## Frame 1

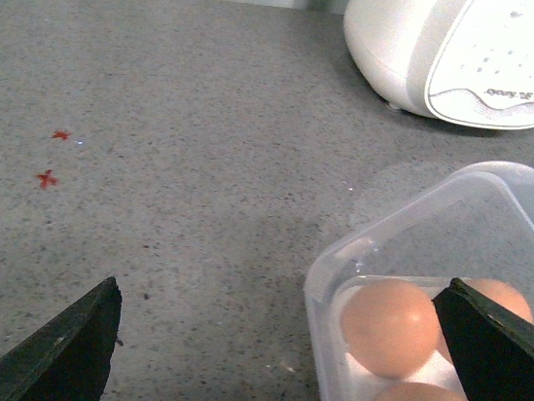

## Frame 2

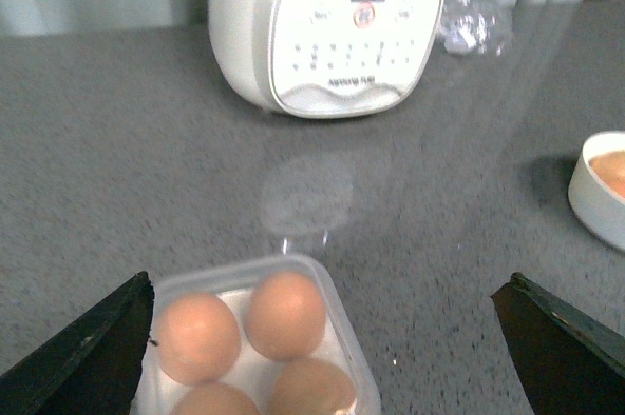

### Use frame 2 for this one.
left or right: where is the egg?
left

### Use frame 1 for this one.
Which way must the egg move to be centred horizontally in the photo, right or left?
left

